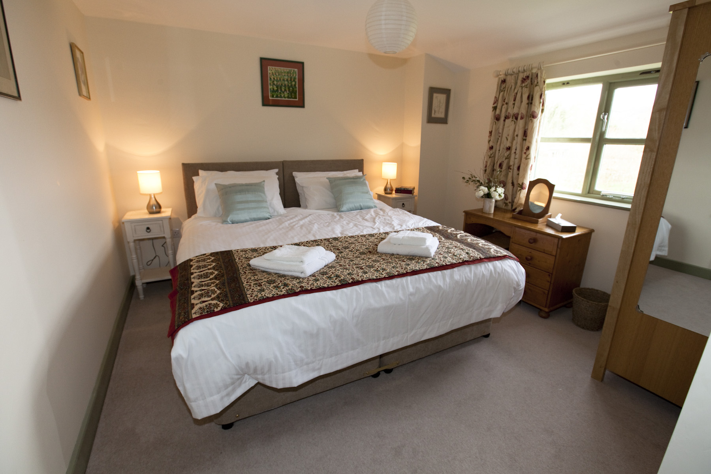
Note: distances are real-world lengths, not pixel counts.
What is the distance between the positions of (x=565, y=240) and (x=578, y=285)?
0.63m

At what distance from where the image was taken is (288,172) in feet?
12.5

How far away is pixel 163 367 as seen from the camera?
2.22 m

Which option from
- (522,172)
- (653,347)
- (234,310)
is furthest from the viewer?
(522,172)

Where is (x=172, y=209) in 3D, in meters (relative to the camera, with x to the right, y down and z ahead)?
(-1.87, -0.28, 3.46)

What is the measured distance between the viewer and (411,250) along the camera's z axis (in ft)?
7.04

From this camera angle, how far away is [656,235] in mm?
1836

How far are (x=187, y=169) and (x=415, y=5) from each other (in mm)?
2542

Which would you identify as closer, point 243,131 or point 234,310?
point 234,310

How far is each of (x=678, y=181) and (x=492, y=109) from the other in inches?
88.7

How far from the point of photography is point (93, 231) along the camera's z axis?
238 centimetres

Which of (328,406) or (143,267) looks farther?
(143,267)

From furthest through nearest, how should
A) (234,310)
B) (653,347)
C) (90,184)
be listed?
(90,184)
(653,347)
(234,310)

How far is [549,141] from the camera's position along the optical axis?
3.47 metres

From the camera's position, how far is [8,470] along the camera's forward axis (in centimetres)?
103

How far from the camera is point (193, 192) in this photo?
11.3 feet

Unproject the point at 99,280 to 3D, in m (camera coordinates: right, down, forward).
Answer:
(-1.78, 0.30, 2.36)

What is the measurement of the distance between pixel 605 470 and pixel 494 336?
1095 mm

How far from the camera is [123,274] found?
3188mm

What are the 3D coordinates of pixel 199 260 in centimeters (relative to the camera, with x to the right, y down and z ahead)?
(-96, 14, 208)

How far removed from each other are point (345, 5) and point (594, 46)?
214 centimetres

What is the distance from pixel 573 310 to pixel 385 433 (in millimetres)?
2029

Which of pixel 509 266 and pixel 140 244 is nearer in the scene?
pixel 509 266
